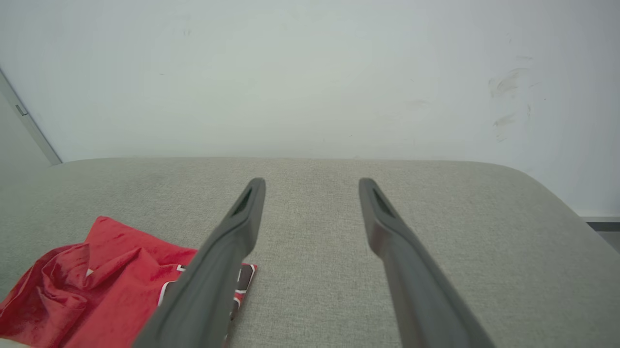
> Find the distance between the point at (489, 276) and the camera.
Roughly 24.4 cm.
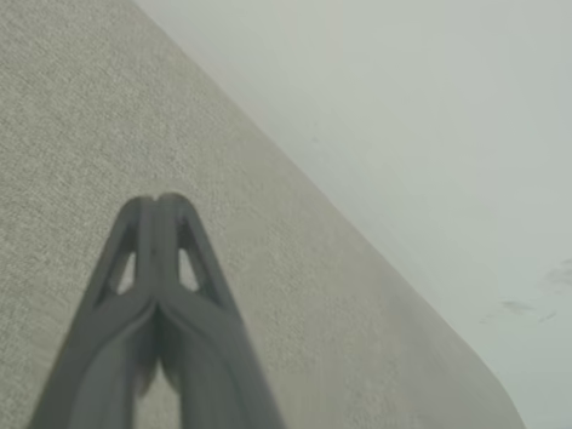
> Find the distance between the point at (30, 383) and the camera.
Roughly 18.7 cm.
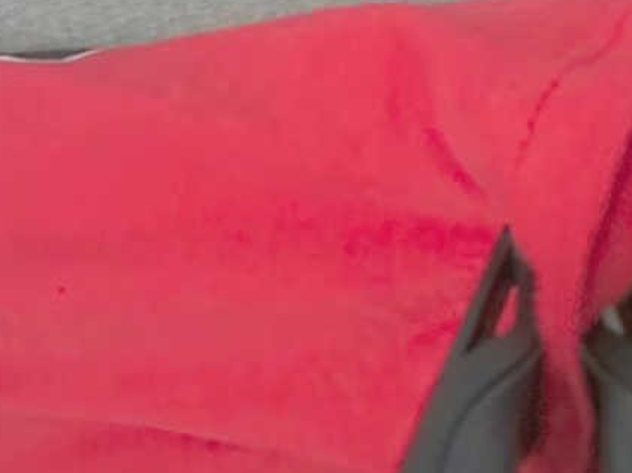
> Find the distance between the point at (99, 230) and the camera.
Roughly 21.6 cm.
